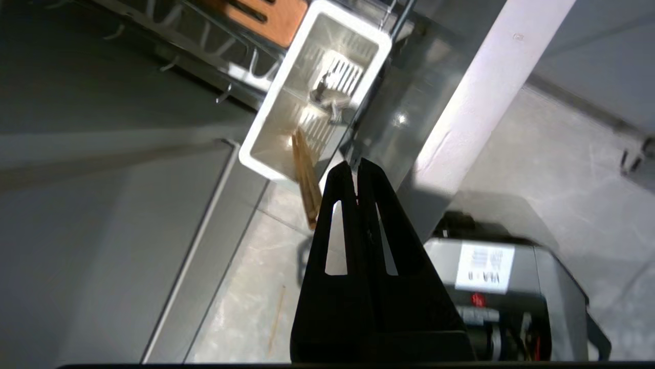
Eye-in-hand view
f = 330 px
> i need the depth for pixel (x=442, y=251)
65.4 cm
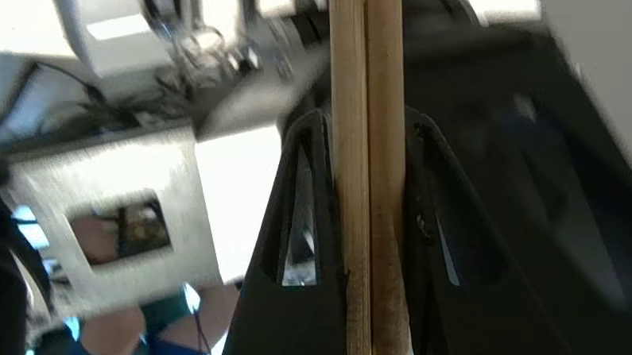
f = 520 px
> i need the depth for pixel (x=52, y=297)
32.6 cm
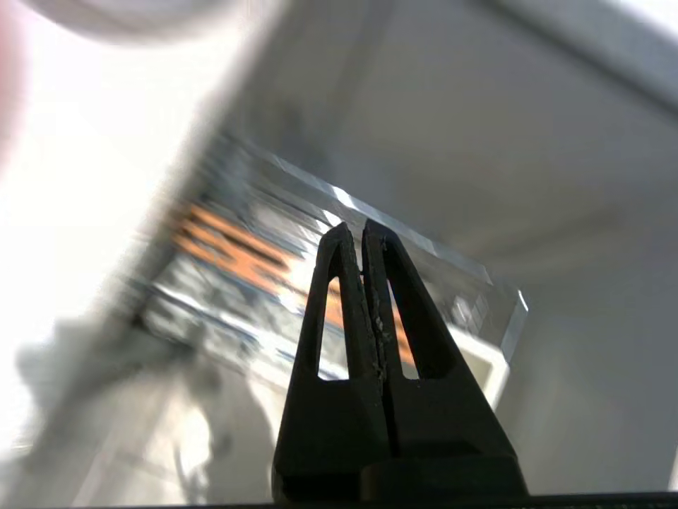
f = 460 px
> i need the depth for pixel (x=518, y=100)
38.2 cm
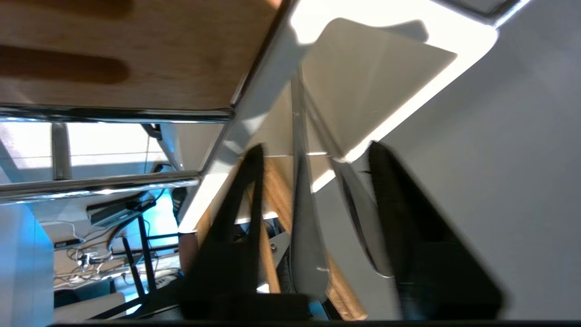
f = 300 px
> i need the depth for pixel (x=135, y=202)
128.4 cm
